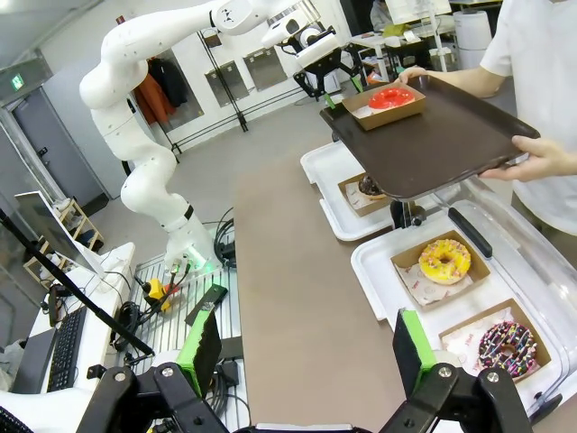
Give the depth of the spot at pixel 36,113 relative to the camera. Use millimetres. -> ~3148 millimetres
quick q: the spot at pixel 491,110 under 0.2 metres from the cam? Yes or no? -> no
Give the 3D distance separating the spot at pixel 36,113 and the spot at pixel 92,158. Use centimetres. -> ~109.2 centimetres
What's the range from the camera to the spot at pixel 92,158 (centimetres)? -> ~398.0 centimetres
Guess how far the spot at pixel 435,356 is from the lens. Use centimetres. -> ~9.6 centimetres
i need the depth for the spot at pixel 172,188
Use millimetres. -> ~3515 millimetres
